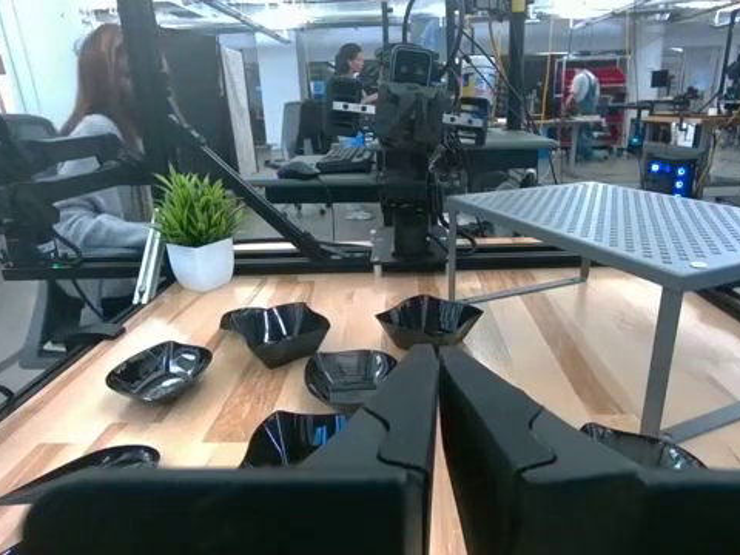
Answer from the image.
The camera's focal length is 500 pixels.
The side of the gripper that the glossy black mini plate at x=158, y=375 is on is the left.
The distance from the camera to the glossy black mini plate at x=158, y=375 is 46.3 centimeters.
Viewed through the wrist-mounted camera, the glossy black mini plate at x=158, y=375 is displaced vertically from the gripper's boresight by 19.3 centimeters down.
